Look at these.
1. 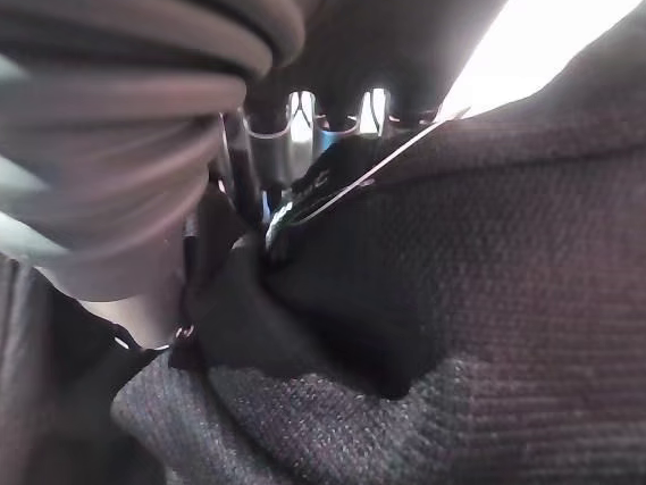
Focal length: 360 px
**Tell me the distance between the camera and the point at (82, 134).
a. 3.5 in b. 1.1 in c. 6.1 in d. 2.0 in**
d.

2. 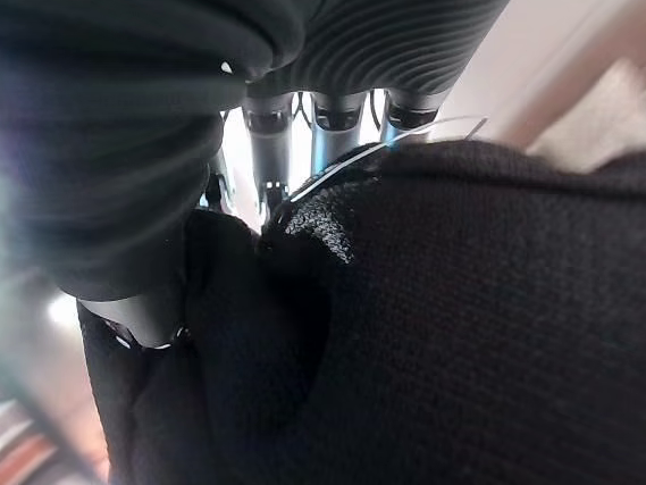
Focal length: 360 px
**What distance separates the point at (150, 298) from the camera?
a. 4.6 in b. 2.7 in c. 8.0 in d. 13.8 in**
b.

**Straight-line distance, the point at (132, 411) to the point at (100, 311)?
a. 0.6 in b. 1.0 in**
b.

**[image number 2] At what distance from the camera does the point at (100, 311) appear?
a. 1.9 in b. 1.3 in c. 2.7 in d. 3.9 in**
c.

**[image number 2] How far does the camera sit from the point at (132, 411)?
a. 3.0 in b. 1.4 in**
a.

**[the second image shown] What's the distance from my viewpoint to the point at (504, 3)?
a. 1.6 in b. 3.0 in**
b.

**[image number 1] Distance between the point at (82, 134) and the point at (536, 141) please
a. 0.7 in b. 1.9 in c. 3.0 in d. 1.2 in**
c.

